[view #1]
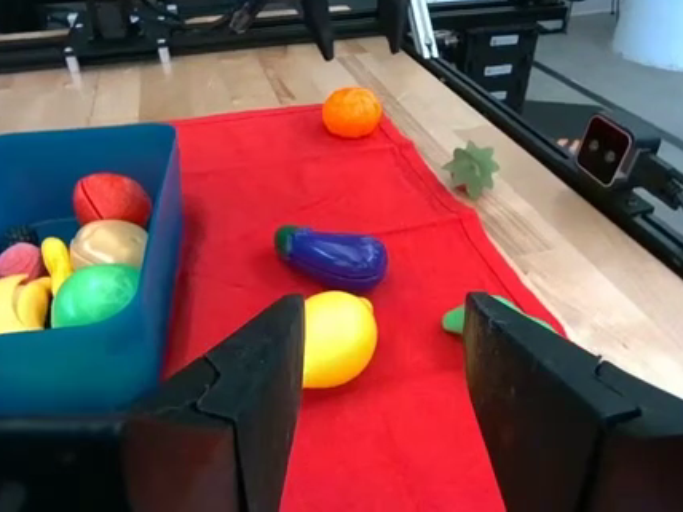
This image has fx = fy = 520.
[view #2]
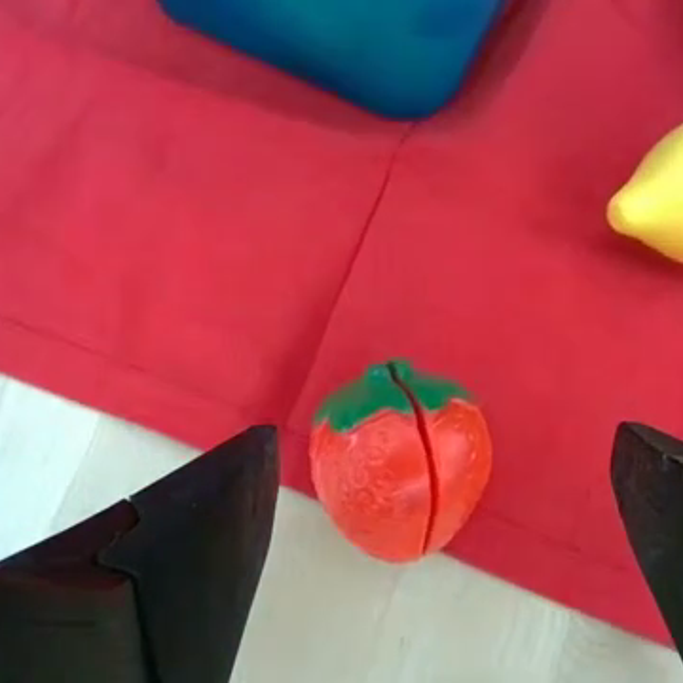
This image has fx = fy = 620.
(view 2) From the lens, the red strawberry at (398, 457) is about 12.7 cm away.
